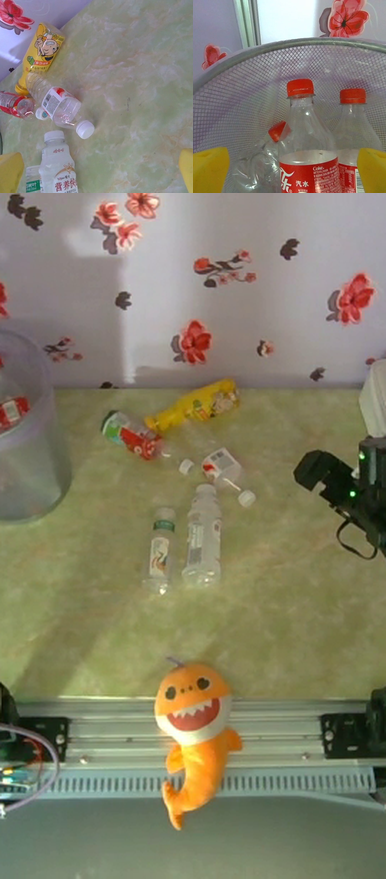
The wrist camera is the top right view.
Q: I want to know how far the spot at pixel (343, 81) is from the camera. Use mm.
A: Approx. 197 millimeters.
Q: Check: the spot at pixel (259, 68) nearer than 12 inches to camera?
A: Yes.
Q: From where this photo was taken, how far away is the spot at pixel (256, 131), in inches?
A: Approx. 8.3 inches.
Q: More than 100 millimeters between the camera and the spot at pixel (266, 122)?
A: Yes.
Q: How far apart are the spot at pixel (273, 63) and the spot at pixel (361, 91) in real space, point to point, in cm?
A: Approx. 10.4 centimeters.
